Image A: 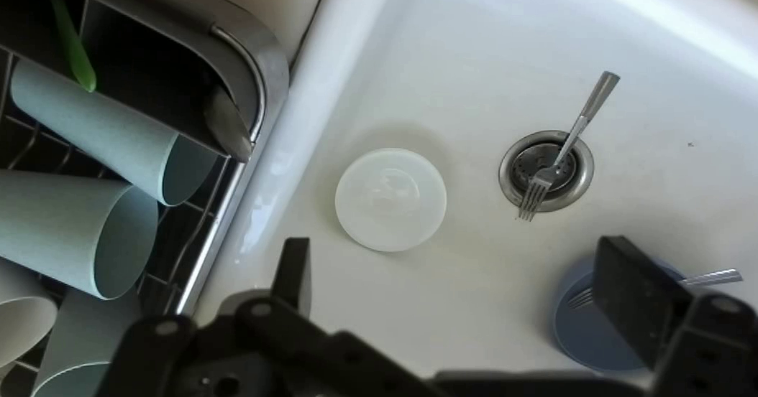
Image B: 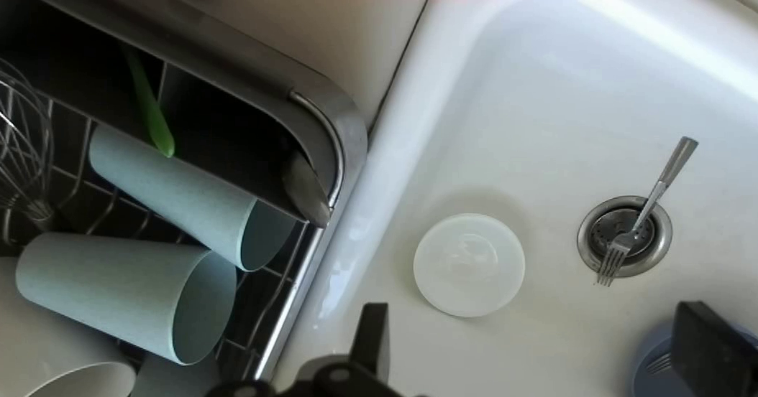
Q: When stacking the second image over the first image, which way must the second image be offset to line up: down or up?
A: up
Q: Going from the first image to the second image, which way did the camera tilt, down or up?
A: up
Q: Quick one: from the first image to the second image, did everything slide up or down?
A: down
